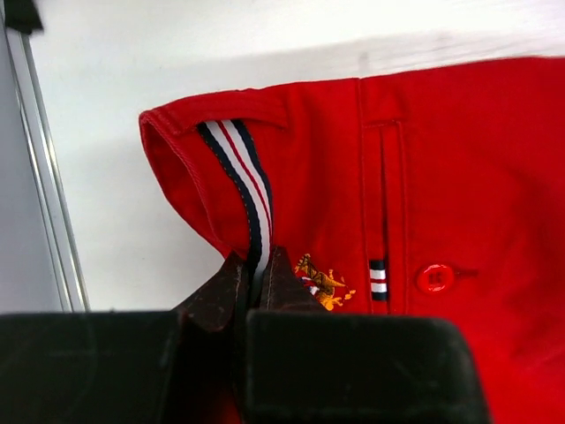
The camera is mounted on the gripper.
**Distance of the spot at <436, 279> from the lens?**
Approximately 6.7 inches.

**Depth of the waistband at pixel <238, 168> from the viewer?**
Approximately 5.2 inches.

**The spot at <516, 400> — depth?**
Approximately 7.0 inches.

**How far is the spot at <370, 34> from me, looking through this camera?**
Approximately 7.7 inches.

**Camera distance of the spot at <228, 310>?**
Approximately 3.1 inches.

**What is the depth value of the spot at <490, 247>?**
Approximately 6.6 inches.

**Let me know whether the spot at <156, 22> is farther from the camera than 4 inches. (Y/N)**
Y.

